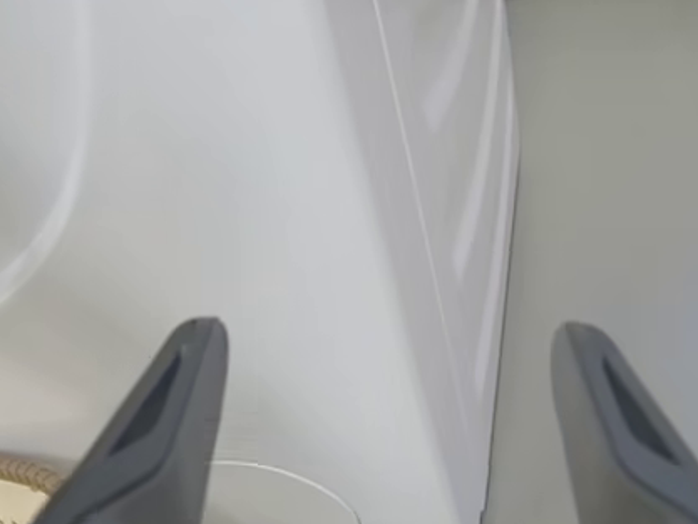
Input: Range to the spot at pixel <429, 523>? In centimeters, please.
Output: 41.8 centimeters.
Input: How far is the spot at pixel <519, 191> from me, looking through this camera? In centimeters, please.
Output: 70.4 centimeters.
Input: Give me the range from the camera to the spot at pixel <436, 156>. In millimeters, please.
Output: 363 millimeters.
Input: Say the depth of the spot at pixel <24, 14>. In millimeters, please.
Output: 266 millimeters.
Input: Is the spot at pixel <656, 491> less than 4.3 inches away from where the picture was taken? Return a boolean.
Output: True
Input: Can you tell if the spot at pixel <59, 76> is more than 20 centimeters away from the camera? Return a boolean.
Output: True
